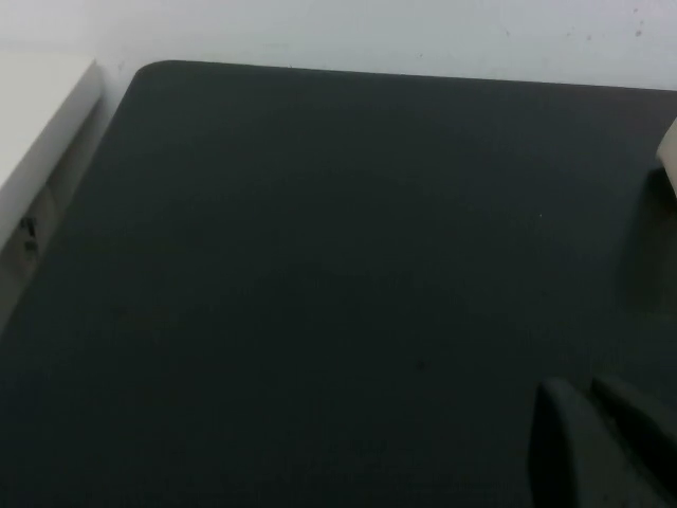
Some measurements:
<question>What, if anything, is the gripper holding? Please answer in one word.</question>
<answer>Nothing</answer>
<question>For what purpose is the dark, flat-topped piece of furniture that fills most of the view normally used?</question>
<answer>Placing objects or working on</answer>
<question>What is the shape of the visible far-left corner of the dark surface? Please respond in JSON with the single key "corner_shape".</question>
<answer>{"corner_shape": "rounded"}</answer>
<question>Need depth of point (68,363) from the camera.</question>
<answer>roughly 283 mm</answer>
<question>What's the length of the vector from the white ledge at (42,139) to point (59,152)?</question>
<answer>roughly 24 mm</answer>
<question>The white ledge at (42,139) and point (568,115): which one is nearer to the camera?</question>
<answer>the white ledge at (42,139)</answer>
